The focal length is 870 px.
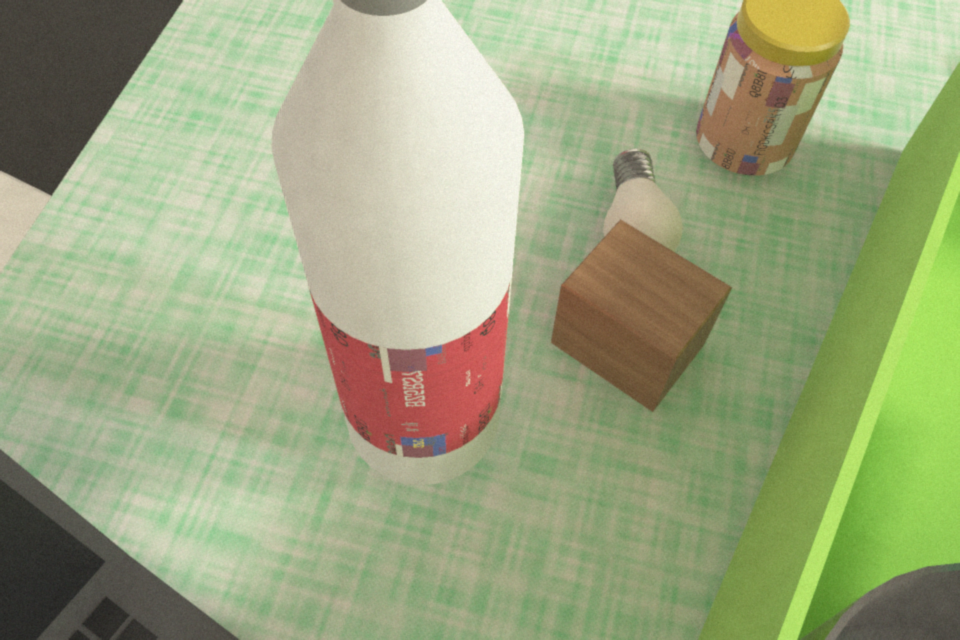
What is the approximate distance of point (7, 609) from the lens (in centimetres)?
39.7

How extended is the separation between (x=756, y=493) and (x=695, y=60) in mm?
340

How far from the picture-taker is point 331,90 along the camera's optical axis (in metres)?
0.264

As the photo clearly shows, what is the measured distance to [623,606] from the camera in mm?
450

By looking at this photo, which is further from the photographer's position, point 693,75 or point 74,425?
point 693,75

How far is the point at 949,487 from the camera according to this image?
1.582 ft

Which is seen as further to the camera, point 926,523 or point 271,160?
point 271,160

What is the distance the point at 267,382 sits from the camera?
1.681 ft

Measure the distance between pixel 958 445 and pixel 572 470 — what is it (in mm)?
221

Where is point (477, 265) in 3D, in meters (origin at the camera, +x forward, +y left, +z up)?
(0.316, 0.001, 0.020)

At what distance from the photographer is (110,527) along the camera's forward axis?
0.467 m

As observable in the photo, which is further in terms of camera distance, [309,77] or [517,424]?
[517,424]

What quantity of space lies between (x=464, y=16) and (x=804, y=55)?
0.277m

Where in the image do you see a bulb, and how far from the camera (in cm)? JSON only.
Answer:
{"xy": [642, 200], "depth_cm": 52.7}

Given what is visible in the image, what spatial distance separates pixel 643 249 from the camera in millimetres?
486

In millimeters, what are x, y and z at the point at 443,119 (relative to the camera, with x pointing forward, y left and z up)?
(268, 11, 62)

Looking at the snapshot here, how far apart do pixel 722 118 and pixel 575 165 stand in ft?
0.332

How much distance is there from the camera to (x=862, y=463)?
0.489 meters

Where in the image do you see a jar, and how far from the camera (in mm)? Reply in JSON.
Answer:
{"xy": [770, 82], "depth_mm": 523}
